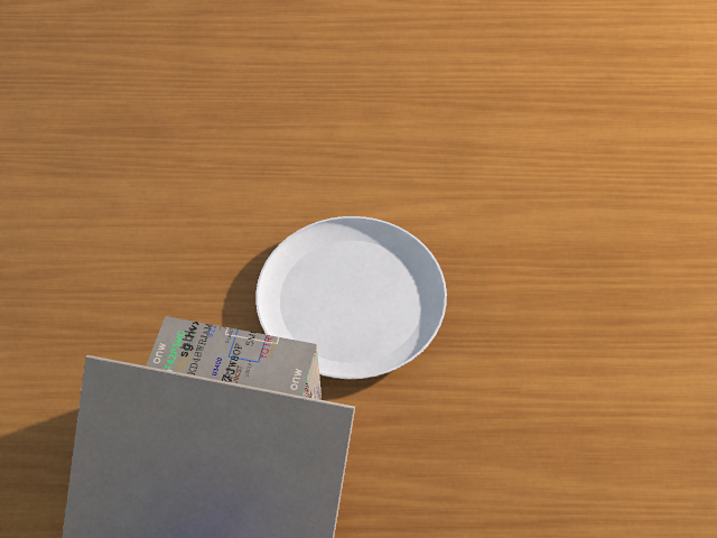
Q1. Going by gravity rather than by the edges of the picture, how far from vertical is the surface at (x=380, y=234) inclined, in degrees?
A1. 68°

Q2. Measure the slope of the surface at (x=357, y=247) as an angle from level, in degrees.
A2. 0°

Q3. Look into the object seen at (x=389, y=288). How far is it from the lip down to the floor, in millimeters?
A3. 9 mm

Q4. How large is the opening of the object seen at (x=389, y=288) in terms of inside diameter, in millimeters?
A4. 136 mm

